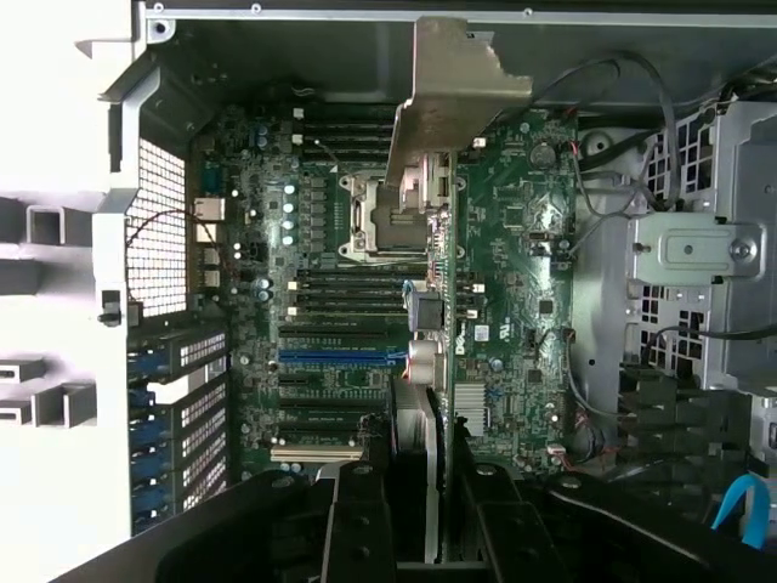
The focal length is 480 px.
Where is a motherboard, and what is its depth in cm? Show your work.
Pixel: (317, 261)
Opposite edges: (203, 292), (571, 284)
Apparent size = sqrt((571 - 203)^2 + (292 - 284)^2) = 368 px
Actual size: about 30.3 cm
Depth = focal length * actual size / apparent size = 480 * 30.3 / 368 = 39.5 cm
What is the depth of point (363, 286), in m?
0.40
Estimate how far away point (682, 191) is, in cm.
34.9
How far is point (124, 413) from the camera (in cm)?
25.2
